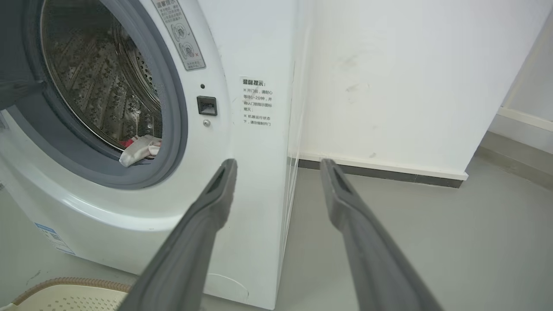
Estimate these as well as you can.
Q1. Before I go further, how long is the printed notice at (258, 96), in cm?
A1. 4.9cm.

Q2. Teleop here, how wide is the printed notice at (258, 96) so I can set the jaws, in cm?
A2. 3.4cm.

